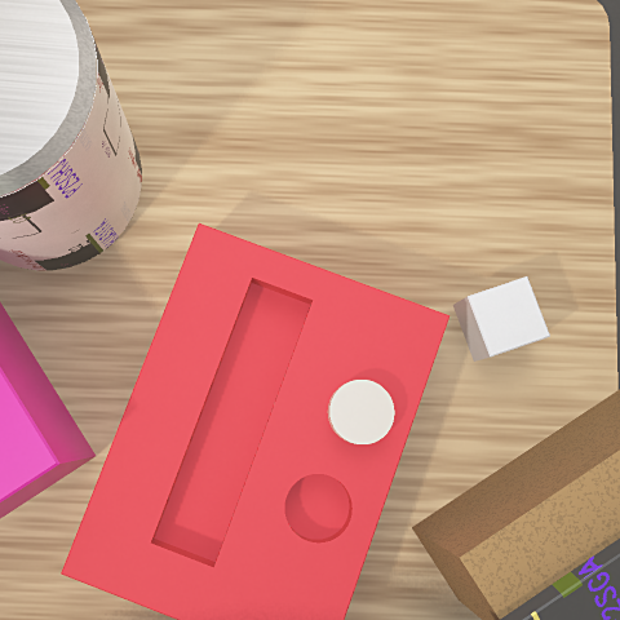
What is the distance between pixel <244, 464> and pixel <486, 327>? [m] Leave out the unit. 0.100
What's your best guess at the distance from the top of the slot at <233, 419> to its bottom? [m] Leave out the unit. 0.012
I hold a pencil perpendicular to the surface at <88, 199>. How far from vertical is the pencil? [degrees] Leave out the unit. 90
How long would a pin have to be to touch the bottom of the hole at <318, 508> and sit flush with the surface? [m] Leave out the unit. 0.009
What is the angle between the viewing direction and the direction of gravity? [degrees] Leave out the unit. 9
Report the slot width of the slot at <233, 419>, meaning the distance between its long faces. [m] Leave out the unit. 0.023
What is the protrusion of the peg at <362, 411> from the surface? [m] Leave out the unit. 0.008
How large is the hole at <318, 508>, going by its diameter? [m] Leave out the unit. 0.023
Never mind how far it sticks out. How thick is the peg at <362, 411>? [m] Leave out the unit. 0.022
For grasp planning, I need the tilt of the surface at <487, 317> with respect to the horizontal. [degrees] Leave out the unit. 0
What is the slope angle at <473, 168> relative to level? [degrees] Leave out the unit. 0
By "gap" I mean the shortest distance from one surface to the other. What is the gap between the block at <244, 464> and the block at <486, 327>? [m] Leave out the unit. 0.010
